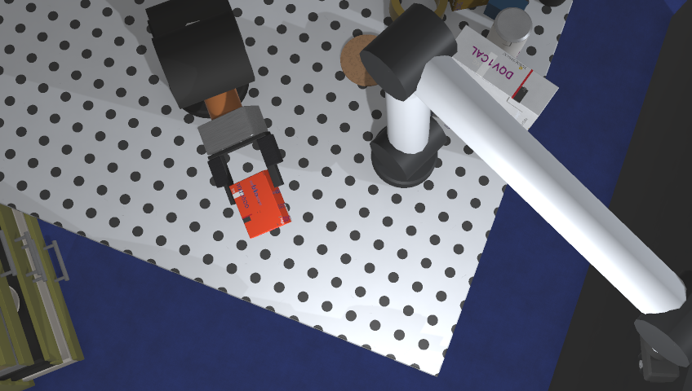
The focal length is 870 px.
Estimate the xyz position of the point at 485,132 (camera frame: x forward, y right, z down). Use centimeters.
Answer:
(114.7, 18.3, -8.3)

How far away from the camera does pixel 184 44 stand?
4.041ft

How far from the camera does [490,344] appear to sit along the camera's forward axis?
2.23m

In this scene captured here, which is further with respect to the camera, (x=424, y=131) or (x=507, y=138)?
(x=424, y=131)

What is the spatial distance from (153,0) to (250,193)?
1.732ft

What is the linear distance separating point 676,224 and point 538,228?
0.60 m

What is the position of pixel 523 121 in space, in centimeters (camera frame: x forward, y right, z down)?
(135.1, 27.5, -11.4)

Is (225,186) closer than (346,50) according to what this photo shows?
Yes

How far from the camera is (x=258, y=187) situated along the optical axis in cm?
131.0

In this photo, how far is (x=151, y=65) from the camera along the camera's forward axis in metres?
1.60

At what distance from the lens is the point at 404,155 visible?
56.70 inches

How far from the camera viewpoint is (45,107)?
62.30 inches

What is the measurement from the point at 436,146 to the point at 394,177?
0.354 ft

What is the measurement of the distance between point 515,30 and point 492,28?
0.04 meters

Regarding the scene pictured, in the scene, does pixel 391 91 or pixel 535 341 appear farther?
pixel 535 341

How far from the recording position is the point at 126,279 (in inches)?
88.24

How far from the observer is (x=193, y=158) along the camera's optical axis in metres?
1.57
